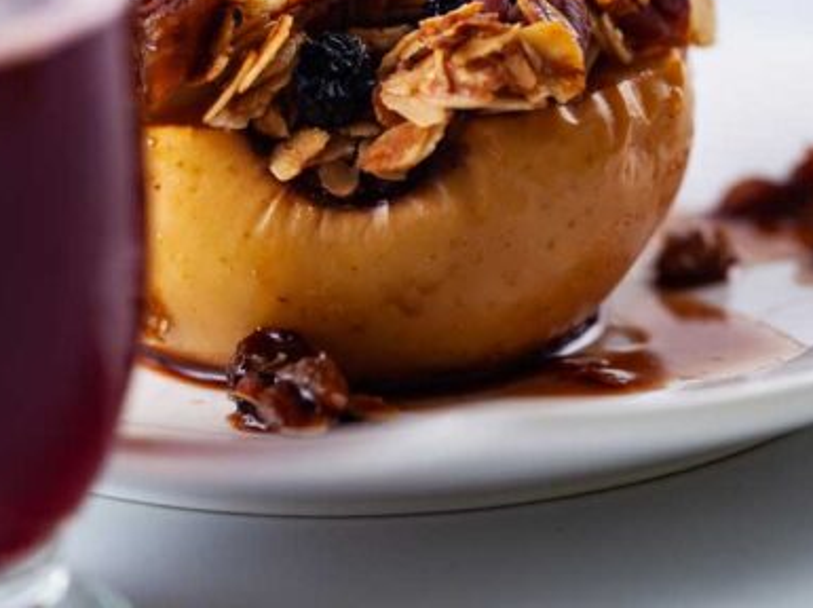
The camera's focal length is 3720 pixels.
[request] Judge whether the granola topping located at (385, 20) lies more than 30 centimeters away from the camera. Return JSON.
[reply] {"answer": true}
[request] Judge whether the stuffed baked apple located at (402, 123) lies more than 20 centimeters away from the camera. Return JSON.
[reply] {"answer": true}
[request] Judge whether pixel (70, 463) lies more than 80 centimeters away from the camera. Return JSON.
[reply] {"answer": false}
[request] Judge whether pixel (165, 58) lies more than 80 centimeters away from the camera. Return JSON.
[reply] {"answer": false}
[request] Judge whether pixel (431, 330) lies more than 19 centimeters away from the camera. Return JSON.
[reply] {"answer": true}
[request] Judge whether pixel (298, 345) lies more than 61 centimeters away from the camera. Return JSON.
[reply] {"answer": false}
